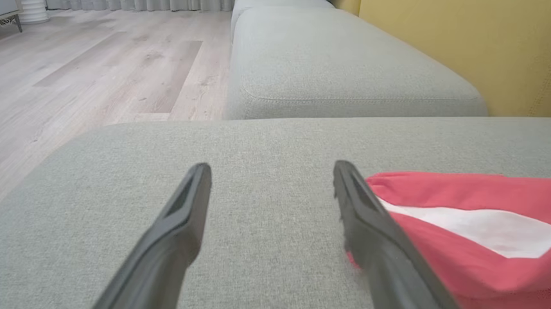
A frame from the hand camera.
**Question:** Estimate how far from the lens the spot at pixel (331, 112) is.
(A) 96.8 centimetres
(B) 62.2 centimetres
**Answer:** B

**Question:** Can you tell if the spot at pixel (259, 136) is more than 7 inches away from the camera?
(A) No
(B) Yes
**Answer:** B

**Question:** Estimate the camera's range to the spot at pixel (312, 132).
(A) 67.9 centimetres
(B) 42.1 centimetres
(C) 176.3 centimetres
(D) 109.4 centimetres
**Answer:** B

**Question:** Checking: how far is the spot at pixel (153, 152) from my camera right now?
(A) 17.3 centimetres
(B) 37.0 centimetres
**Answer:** B

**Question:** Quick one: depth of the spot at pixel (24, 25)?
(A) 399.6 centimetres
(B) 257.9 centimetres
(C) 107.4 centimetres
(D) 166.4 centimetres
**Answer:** B

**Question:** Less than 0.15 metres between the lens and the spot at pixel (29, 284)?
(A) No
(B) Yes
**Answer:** A

